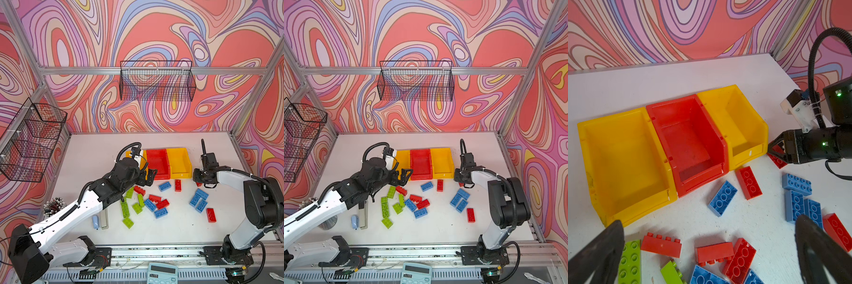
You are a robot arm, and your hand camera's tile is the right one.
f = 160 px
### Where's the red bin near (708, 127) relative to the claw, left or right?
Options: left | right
right

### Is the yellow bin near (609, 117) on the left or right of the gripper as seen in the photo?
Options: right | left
left

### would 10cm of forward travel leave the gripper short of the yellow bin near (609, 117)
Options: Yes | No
Yes

